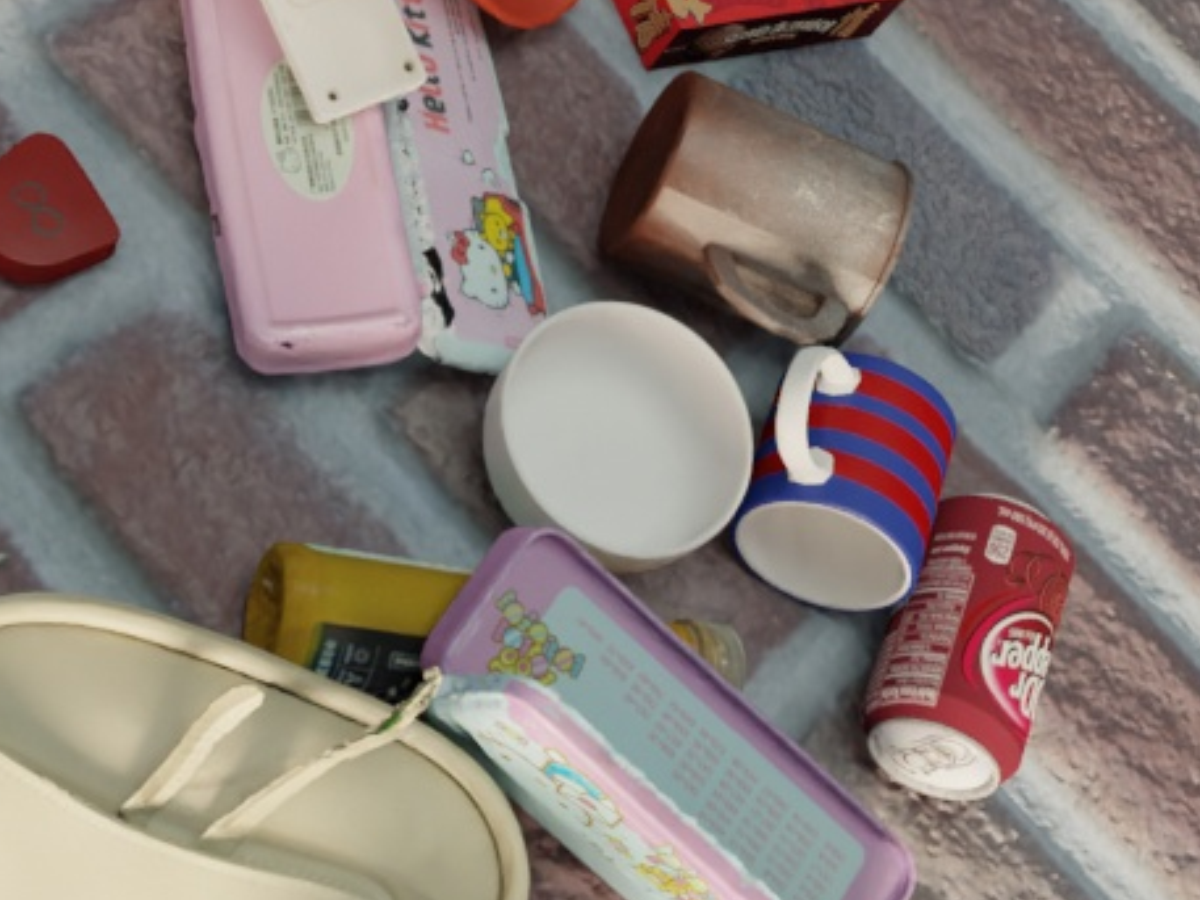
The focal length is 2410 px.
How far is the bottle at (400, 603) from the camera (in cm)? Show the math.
Edge pixels: (246, 597), (739, 685)
Physical size: about 18.6 cm
Apparent size = sqrt((739 - 246)^2 + (685 - 597)^2) = 501 px
Depth = focal length * physical size / apparent size = 2410 * 18.6 / 501 = 89.5 cm
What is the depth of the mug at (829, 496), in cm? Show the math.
Edge pixels: (886, 358), (807, 604)
Physical size: about 10.3 cm
Apparent size = sqrt((886 - 807)^2 + (604 - 358)^2) = 258 px
Depth = focal length * physical size / apparent size = 2410 * 10.3 / 258 = 96.2 cm
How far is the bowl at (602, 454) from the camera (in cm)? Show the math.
Edge pixels: (481, 437), (755, 437)
Physical size: about 10.8 cm
Apparent size = 755 - 481 = 274 px
Depth = focal length * physical size / apparent size = 2410 * 10.8 / 274 = 95.0 cm
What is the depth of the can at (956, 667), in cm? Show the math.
Edge pixels: (1010, 498), (922, 796)
Physical size: about 12.4 cm
Apparent size = sqrt((1010 - 922)^2 + (796 - 498)^2) = 311 px
Depth = focal length * physical size / apparent size = 2410 * 12.4 / 311 = 96.1 cm
